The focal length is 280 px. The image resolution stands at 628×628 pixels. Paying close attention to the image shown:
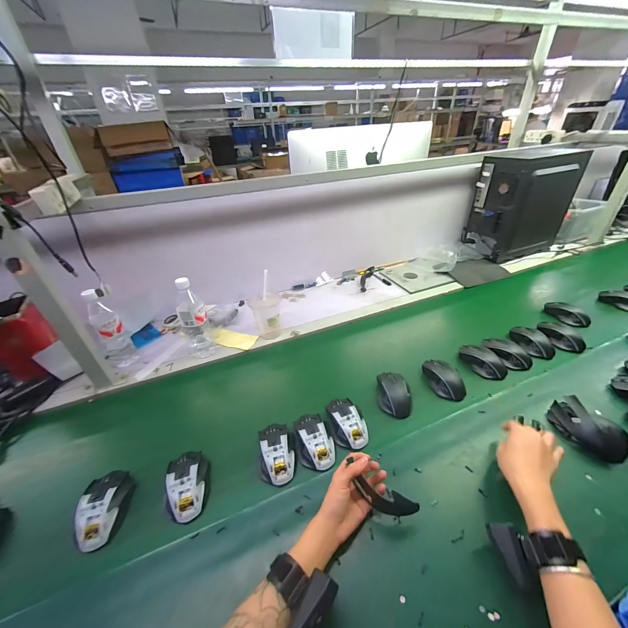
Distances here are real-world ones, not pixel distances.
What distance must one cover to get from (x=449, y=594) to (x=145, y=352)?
87.0 centimetres

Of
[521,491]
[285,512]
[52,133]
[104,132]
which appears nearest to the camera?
[521,491]

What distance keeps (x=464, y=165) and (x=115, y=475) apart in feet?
4.77

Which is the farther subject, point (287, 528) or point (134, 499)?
point (134, 499)

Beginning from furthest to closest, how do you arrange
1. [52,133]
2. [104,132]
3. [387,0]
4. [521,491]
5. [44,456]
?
[104,132] → [52,133] → [44,456] → [387,0] → [521,491]

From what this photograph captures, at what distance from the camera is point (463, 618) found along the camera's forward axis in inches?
14.11

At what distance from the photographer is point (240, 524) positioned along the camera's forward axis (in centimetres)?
46.2

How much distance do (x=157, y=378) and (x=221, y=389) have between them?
174 millimetres

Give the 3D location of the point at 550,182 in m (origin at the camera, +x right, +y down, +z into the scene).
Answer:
(0.876, -0.486, 1.036)

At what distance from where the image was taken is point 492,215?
111.6 centimetres

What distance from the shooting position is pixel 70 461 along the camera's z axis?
646 mm

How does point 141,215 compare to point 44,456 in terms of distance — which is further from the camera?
point 141,215

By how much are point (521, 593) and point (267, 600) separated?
323 millimetres

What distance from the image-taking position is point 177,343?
886 millimetres

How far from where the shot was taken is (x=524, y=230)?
112.2cm

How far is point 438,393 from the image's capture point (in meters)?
0.66

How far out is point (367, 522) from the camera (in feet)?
1.48

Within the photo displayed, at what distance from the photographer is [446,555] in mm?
410

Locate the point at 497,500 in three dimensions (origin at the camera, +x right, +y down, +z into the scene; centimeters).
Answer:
(30.7, 31.1, 46.6)

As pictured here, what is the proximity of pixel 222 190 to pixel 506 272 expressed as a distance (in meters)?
1.15

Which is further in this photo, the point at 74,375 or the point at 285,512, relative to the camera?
the point at 74,375

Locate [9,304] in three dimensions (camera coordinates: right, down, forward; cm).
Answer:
(-82.7, -2.5, 76.0)

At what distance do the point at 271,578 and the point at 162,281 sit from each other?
80.4cm
